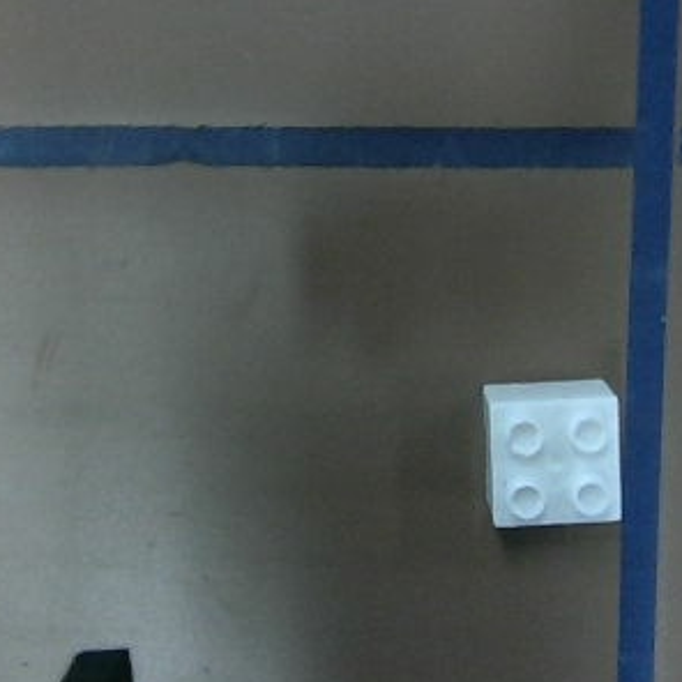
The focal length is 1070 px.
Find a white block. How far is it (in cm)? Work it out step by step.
Pixel: (551, 455)
Opposite edges: (550, 384), (555, 526)
Size in the image = sqrt((555 - 550)**2 + (526 - 384)**2) = 142 px
Physical size ~ 3.3 cm
Distance from the camera = focal length * physical size / size in the image = 1070 * 3.3 / 142 = 24.9 cm
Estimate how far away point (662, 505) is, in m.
0.26
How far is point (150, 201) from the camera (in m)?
0.25
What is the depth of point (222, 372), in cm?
25.6
